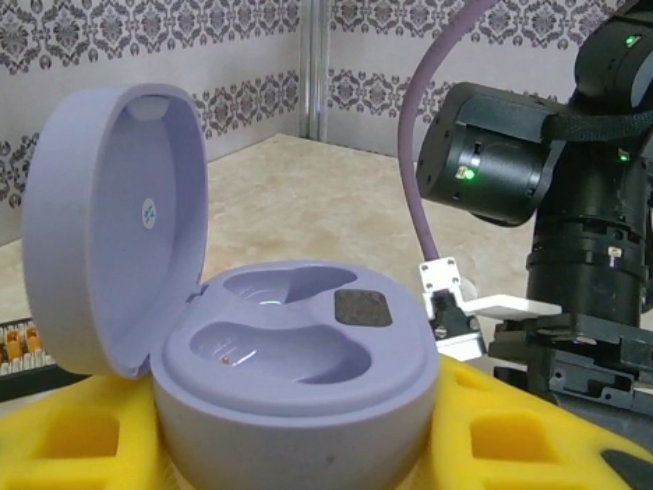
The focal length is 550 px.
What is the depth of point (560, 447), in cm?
6.3
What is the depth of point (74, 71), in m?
0.591
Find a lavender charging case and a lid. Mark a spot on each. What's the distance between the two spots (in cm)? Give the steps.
Lavender charging case: at (293, 369), depth ≈ 7.8 cm
Lid: at (113, 204), depth ≈ 8.4 cm
Gap across the image ≈ 3.6 cm
Depth gap = 8.4 − 7.8 = 0.6 cm
Straight-line distance = √(gap across the image² + depth gap²) = √(3.6² + 0.6²) = 3.6 cm
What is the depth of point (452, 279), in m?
0.275
